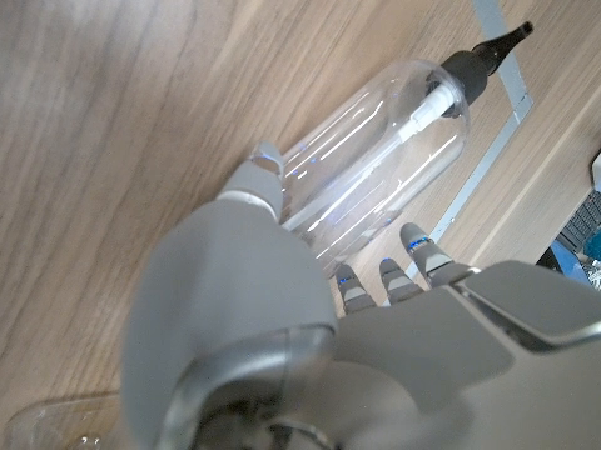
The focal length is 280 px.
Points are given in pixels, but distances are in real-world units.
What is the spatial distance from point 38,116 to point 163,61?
5.8 cm

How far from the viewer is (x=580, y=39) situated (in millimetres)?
261

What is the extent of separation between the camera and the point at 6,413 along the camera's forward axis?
0.174 metres

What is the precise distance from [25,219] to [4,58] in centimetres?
6.5

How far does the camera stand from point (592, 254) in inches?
27.22

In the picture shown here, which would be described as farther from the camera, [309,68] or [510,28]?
[510,28]

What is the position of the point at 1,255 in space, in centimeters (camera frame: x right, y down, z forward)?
(-14.8, 1.4, 14.4)

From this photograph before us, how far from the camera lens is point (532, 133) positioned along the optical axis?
11.34 inches

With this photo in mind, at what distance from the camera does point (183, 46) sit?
5.58 inches

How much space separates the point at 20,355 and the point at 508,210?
0.454m

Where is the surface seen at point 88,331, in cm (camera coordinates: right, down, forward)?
(-13.1, 6.1, 17.5)

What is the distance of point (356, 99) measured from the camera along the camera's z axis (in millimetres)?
174

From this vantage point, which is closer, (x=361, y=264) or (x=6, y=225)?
(x=6, y=225)

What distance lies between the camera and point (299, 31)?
160mm

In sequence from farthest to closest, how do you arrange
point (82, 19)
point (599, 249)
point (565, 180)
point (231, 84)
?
point (599, 249)
point (565, 180)
point (231, 84)
point (82, 19)

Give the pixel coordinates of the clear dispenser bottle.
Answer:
(373,143)

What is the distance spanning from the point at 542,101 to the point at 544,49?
49mm

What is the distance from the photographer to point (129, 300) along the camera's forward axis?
0.589 feet
